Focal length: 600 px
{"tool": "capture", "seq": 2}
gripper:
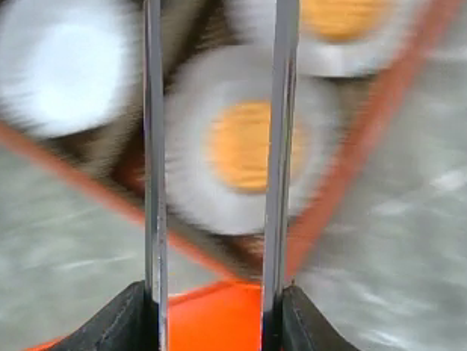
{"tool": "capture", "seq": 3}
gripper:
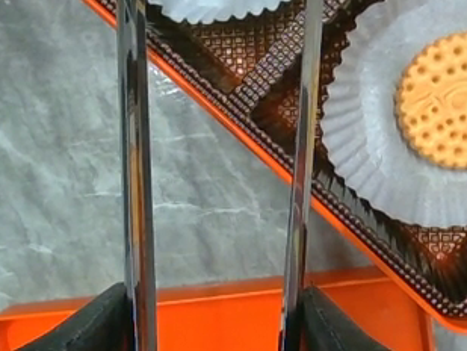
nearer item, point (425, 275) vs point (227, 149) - point (425, 275)
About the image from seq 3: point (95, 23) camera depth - 9.9 in
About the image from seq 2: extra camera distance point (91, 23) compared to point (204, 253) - 2.4 in
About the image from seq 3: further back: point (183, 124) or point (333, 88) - point (183, 124)
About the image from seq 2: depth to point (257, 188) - 12.3 in
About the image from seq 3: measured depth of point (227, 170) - 9.8 in
